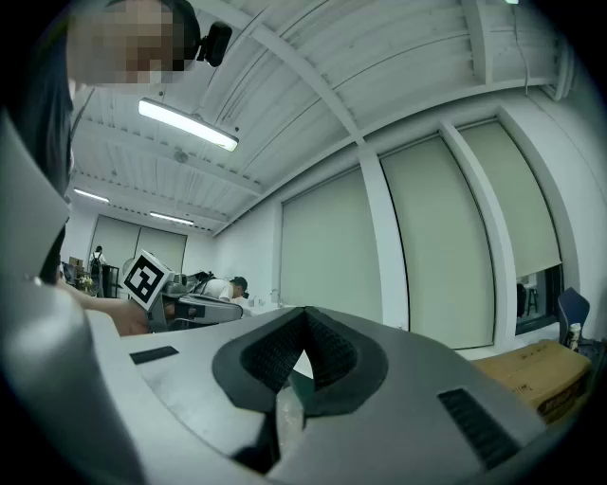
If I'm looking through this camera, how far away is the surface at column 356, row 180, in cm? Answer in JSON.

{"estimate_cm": 164.2}

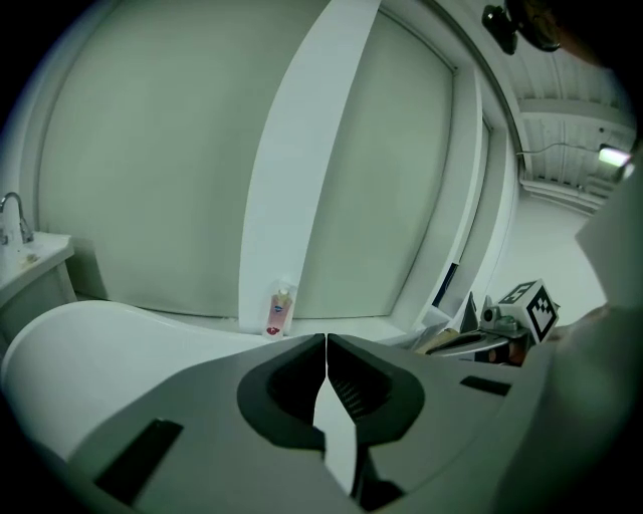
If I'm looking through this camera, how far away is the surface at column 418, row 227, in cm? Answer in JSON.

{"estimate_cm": 79.8}

